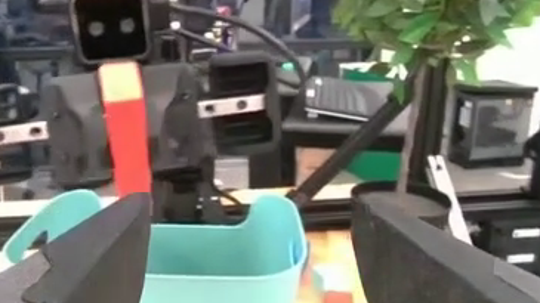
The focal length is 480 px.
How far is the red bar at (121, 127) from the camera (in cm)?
20.9
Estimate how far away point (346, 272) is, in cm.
62.7
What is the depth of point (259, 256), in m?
0.569
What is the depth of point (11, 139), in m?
0.278
